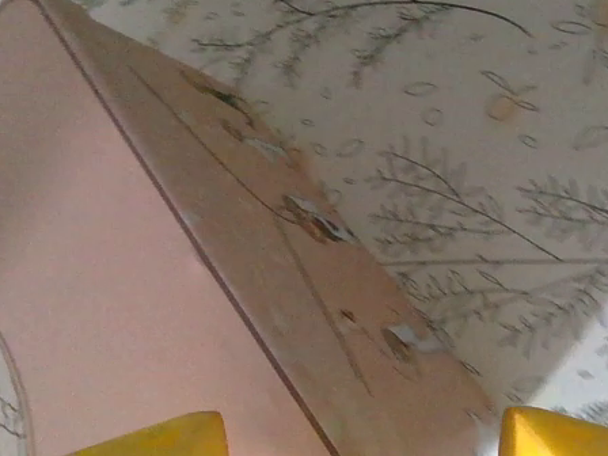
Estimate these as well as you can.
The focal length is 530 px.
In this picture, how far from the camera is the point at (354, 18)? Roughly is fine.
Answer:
Approximately 8 in.
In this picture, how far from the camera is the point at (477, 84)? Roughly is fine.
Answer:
Approximately 7 in.
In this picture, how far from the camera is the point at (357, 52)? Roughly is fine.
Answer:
Approximately 8 in.
